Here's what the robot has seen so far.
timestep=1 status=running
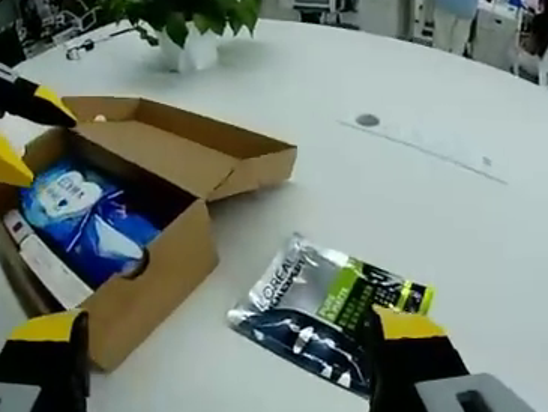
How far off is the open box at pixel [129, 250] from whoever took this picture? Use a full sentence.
From the viewpoint of this photo, the open box at pixel [129, 250] is 24.9 cm away.
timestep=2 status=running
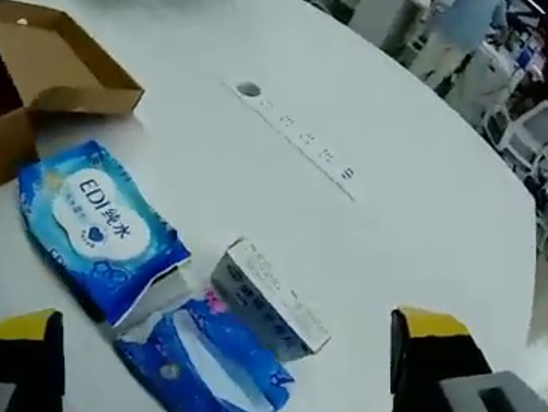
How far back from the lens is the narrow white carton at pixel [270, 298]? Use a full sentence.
Along the camera's viewing axis, the narrow white carton at pixel [270, 298] is 25.3 cm out.
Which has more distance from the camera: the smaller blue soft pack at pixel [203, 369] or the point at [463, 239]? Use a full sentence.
For the point at [463, 239] versus the smaller blue soft pack at pixel [203, 369], the deeper object is the point at [463, 239].
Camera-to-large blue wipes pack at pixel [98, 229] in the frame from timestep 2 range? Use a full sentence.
The large blue wipes pack at pixel [98, 229] in the frame from timestep 2 sits 25.3 cm from the camera.
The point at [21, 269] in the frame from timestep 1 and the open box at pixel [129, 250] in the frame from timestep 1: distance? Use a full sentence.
The actual distance between the point at [21, 269] in the frame from timestep 1 and the open box at pixel [129, 250] in the frame from timestep 1 is close to 11.1 cm.
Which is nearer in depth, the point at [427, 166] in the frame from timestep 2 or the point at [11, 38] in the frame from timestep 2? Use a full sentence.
Of the point at [11, 38] in the frame from timestep 2 and the point at [427, 166] in the frame from timestep 2, the one nearer the lens is the point at [11, 38] in the frame from timestep 2.
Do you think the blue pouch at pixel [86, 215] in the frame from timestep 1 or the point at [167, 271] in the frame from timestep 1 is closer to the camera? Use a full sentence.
The nearer to the camera, of the blue pouch at pixel [86, 215] in the frame from timestep 1 and the point at [167, 271] in the frame from timestep 1, is the point at [167, 271] in the frame from timestep 1.
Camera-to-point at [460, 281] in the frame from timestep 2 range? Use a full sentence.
Relative to the camera, the point at [460, 281] in the frame from timestep 2 sits at a depth of 42.9 cm.
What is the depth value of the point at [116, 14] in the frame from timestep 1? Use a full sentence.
The picture puts the point at [116, 14] in the frame from timestep 1 at a depth of 55.4 cm.
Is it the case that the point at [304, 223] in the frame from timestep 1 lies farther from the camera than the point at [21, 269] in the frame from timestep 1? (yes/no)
Yes.
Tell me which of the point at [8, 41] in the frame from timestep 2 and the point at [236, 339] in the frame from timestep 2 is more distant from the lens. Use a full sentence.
Seen from the camera, of the point at [8, 41] in the frame from timestep 2 and the point at [236, 339] in the frame from timestep 2 the further one is the point at [8, 41] in the frame from timestep 2.
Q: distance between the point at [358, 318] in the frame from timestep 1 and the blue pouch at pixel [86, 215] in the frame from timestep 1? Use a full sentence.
In the real scene, the point at [358, 318] in the frame from timestep 1 and the blue pouch at pixel [86, 215] in the frame from timestep 1 are separated by 28.5 cm, point to point.
